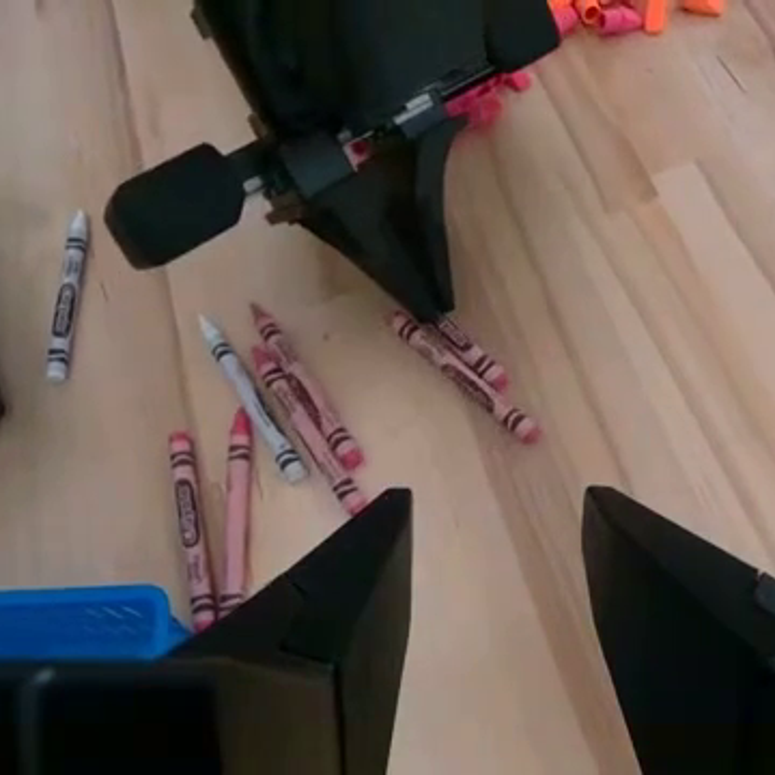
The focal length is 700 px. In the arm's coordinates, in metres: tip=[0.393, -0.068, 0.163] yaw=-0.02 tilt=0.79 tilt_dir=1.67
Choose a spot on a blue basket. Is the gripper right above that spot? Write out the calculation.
Blue basket: pixel (87, 623)
Spot straight below the gripper: (518, 624)
Offset right in the image ≈ -0.153 m
Offset up in the image ≈ -0.002 m
Image right, in the arm's axes = (cos(yaw), sin(yaw)) = (cos(-0.02), sin(-0.02)) = (1.000, -0.020)
Image up, in the arm's axes = (-sin(yaw), cos(yaw)) = (0.020, 1.000)
Move = offset right × image right + offset up × image up = -0.153 × (1.000, -0.020) + (-0.002) × (0.020, 1.000) = (-0.153, 0.001) m
Target = tip + move = (0.393, -0.068) + (-0.153, 0.001) = (0.240, -0.067) m
Distance to move = √((-0.153)² + 0.001²) = 0.153 m
Lined up (within 0.02 m)? 0.153 ≥ 0.02, so no
